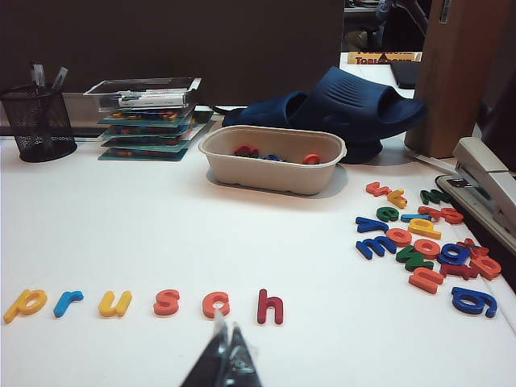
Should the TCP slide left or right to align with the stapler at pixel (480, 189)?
Right.

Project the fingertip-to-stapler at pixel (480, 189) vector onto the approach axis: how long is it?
296 mm.

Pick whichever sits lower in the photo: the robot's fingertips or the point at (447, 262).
The robot's fingertips.

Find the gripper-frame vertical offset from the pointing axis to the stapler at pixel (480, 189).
131 mm down.

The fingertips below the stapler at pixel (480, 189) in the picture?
Yes.

